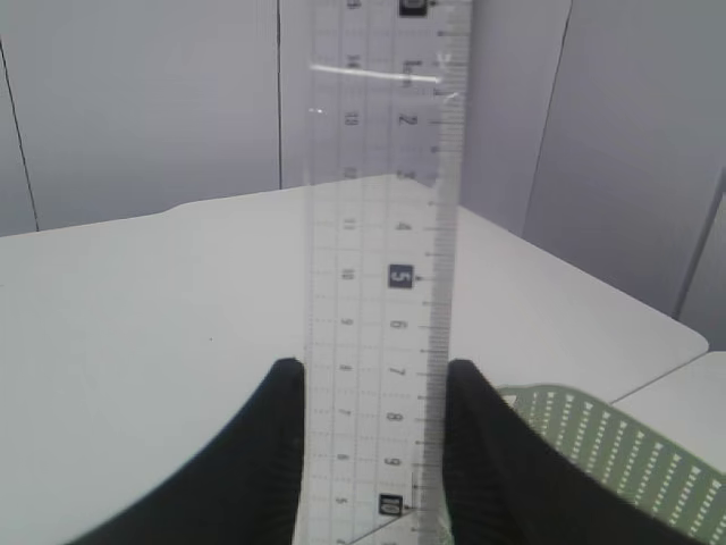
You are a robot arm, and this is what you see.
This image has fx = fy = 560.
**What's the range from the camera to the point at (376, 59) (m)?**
0.101 meters or so.

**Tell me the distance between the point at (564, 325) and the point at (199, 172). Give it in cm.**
Estimated: 65.5 centimeters.

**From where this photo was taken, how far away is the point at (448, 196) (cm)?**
I'd say 10.5 centimeters.

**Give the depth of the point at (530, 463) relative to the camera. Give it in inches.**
Roughly 3.1 inches from the viewpoint.

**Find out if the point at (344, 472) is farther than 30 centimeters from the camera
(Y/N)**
N

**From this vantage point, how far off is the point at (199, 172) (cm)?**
It's about 96.9 centimeters away.

